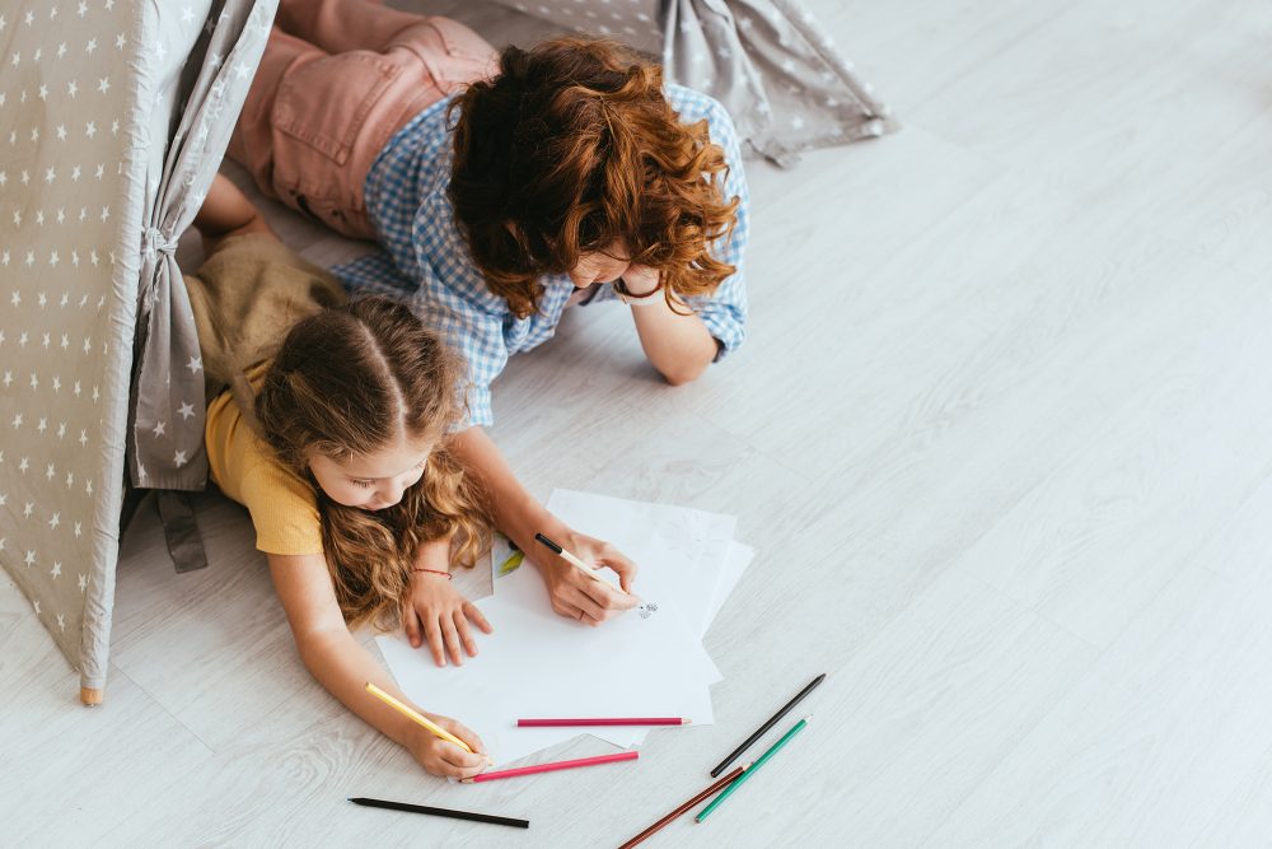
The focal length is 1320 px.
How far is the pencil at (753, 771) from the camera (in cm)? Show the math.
Edges: (695, 822), (807, 719)
True size parallel to the image plane ≈ 13.9 cm
Size in pixels = √((807 - 695)² + (822 - 719)²) = 152 px
Distance = focal length × true size / size in pixels = 1320 × 13.9 / 152 = 120.7 cm
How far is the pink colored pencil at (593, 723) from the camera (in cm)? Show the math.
Edges: (515, 723), (691, 721)
True size parallel to the image plane ≈ 16.6 cm
Size in pixels = √((691 - 515)² + (723 - 721)²) = 176 px
Distance = focal length × true size / size in pixels = 1320 × 16.6 / 176 = 124.5 cm
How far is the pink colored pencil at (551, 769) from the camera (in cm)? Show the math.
Edges: (462, 780), (639, 754)
True size parallel to the image plane ≈ 16.4 cm
Size in pixels = √((639 - 462)² + (780 - 754)²) = 179 px
Distance = focal length × true size / size in pixels = 1320 × 16.4 / 179 = 120.9 cm
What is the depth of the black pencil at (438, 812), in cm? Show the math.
Edges: (348, 799), (529, 825)
True size parallel to the image plane ≈ 16.3 cm
Size in pixels = √((529 - 348)² + (825 - 799)²) = 183 px
Distance = focal length × true size / size in pixels = 1320 × 16.3 / 183 = 117.6 cm
